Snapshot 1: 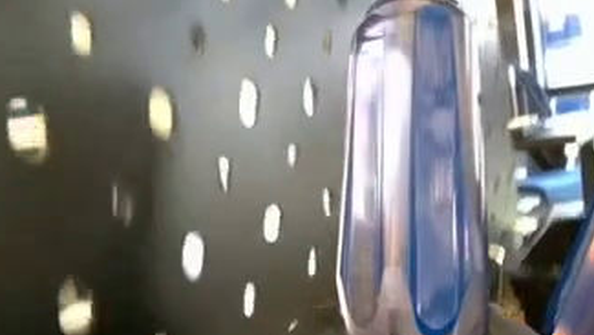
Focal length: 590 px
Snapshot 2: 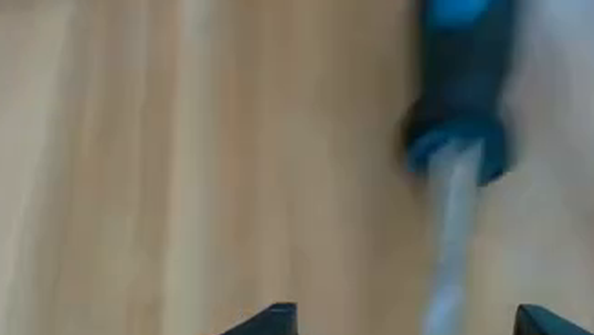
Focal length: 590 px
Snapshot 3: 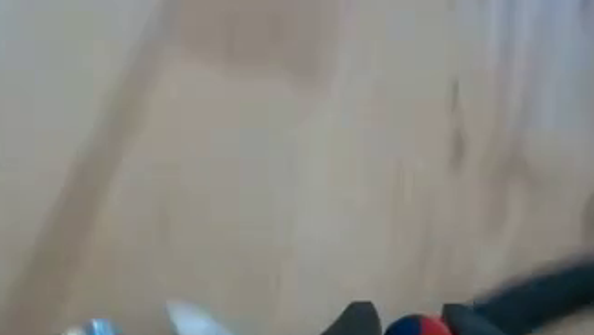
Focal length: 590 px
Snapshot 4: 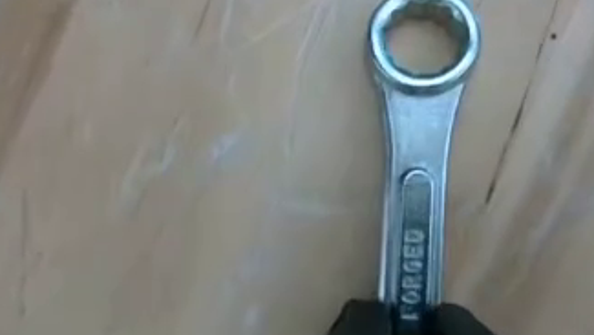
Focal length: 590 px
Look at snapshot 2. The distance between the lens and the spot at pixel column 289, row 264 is 0.16 m.
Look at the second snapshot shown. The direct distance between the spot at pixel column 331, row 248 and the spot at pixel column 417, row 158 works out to 0.04 m.
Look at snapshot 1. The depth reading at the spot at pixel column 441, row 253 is 0.08 m.
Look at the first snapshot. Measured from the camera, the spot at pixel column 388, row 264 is 0.08 m away.
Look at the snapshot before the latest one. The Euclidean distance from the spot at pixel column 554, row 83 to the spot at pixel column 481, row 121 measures 0.03 m.
